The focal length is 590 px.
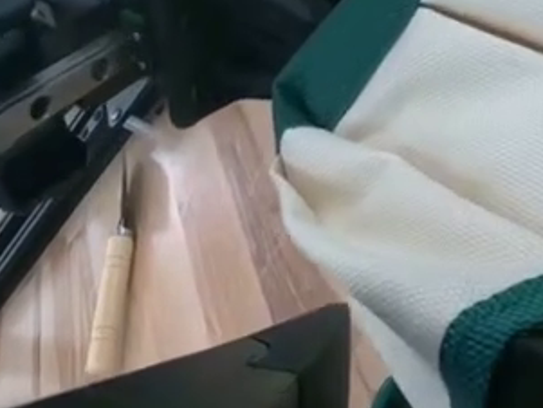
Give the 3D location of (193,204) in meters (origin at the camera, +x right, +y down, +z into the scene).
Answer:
(-0.045, 0.001, 0.363)

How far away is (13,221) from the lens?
21.88 inches

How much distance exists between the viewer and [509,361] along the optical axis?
73 mm

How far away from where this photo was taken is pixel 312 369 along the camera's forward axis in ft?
0.21

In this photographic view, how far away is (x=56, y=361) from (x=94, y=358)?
0.10 meters

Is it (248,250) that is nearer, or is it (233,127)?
(248,250)

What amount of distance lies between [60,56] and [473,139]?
0.365 feet

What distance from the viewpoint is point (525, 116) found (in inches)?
4.19

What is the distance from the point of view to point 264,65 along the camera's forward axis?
0.554ft

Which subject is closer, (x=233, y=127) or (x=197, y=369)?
(x=197, y=369)

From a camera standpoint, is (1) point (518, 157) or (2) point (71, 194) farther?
(2) point (71, 194)

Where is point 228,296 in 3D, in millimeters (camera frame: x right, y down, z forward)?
(-21, 48, 303)

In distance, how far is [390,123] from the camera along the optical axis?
133 mm

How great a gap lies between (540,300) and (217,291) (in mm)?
247

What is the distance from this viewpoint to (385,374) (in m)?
0.21

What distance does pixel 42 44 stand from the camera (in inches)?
6.31

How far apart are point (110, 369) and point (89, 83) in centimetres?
23.0

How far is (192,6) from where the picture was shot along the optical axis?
15.8 centimetres

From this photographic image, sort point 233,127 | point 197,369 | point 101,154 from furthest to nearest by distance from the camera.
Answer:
point 101,154, point 233,127, point 197,369

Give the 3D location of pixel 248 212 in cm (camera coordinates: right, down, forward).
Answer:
(-1.1, 0.5, 31.6)

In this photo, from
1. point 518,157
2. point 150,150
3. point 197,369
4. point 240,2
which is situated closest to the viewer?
point 197,369

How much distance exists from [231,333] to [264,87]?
5.96 inches
